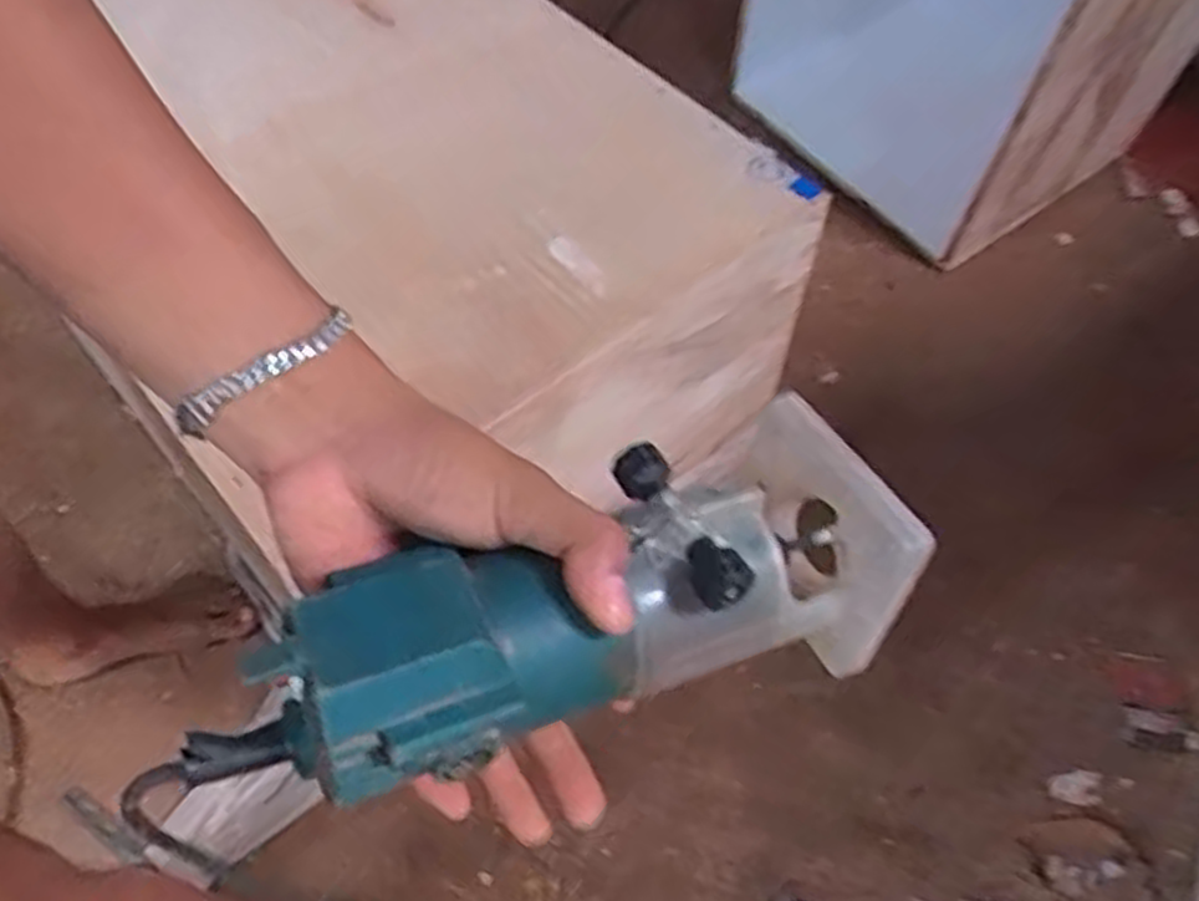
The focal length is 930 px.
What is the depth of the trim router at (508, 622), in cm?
31.7
